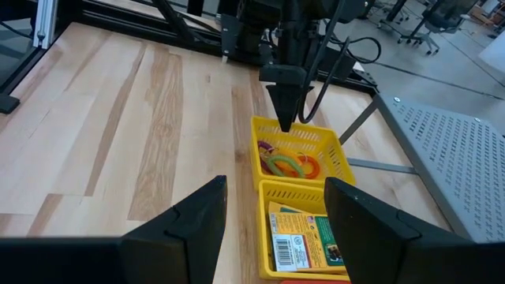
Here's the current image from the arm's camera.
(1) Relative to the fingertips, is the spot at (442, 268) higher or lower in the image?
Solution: lower
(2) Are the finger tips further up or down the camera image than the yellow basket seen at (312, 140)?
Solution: down
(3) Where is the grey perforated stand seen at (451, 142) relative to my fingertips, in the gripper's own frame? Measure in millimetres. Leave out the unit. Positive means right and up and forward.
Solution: 256, -64, 224
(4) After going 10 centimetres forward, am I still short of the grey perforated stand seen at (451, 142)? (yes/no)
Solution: yes
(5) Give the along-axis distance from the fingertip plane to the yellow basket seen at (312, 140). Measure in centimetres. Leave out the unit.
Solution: 32.3
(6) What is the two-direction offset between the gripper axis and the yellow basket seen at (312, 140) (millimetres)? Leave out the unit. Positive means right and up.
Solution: 93, -98
